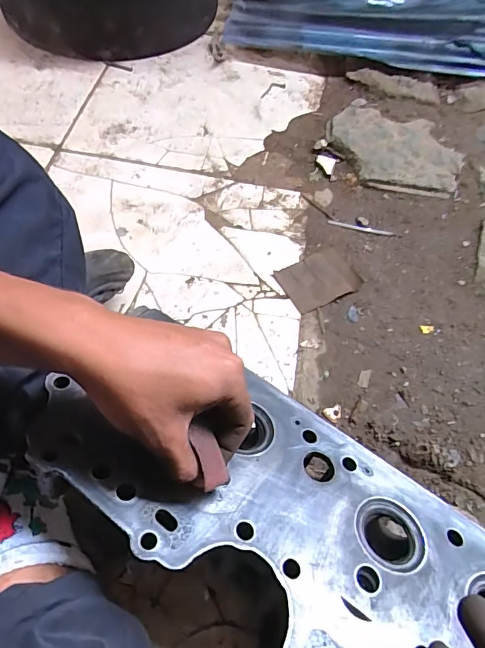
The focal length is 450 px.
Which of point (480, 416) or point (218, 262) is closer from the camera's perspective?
point (480, 416)

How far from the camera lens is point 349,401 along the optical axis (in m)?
0.502

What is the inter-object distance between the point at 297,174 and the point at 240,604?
0.577 m

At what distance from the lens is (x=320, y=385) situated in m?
0.510

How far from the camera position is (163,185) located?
0.663 metres

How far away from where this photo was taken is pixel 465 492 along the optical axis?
1.472 ft

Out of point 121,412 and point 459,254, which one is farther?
point 459,254

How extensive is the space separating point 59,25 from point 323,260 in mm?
616

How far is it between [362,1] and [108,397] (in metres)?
0.948

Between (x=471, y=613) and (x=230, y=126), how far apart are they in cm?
71.4

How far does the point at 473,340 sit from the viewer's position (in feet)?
1.806

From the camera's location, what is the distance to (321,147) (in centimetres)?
71.6

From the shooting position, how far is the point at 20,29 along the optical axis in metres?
0.805

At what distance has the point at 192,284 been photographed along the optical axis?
578 millimetres

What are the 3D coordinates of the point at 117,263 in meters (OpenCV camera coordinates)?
(-0.136, -0.065, 0.482)

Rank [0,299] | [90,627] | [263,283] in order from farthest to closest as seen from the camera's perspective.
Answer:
[263,283]
[90,627]
[0,299]

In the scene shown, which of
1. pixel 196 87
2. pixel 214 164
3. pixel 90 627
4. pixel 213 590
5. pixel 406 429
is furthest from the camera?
pixel 196 87

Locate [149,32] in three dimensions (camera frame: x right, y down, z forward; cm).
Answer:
(-16.0, -50.0, 76.3)

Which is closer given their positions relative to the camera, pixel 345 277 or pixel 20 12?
pixel 345 277

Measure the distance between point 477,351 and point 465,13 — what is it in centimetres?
65.7

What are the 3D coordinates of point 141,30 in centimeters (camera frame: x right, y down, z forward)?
(-17.2, -50.1, 76.0)

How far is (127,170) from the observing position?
0.675 m

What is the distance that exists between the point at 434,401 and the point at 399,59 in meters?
0.621
